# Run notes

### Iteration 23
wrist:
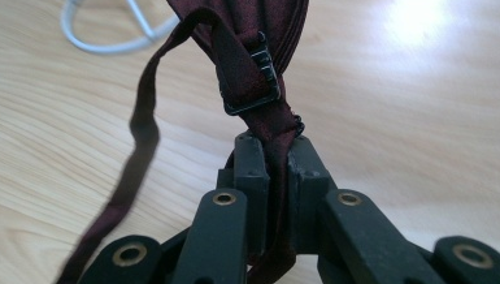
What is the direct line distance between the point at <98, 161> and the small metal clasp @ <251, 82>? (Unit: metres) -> 0.158 meters
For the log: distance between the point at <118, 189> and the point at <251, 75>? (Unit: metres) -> 0.142 meters

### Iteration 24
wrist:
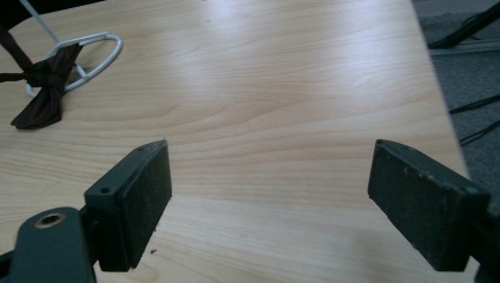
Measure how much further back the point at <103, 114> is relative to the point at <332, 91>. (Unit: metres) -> 0.064 meters
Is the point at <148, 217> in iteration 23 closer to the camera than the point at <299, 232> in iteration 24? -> no
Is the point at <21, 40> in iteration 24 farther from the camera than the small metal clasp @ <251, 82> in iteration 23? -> yes
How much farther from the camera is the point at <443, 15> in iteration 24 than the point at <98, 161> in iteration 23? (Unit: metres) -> 1.020 meters
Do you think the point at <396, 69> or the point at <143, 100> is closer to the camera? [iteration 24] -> the point at <396, 69>
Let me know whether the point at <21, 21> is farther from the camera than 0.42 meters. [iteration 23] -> no
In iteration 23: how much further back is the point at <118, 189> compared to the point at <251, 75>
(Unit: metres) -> 0.097 meters
